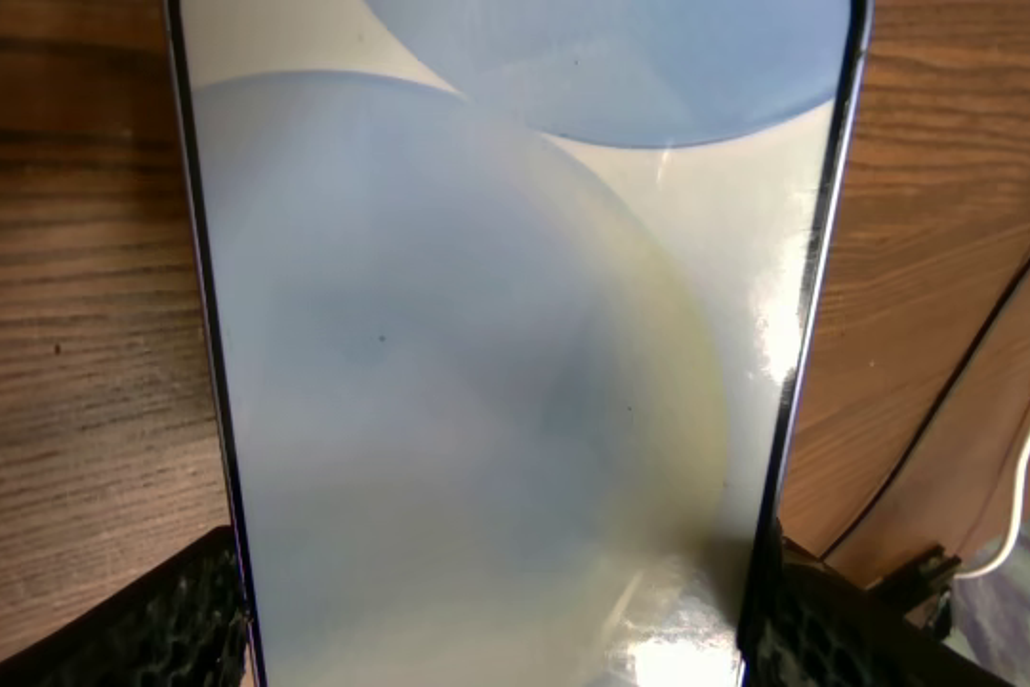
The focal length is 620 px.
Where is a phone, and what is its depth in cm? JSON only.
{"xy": [515, 182], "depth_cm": 6.8}
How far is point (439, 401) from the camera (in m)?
0.078
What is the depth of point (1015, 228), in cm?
31.6
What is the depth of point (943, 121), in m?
0.242
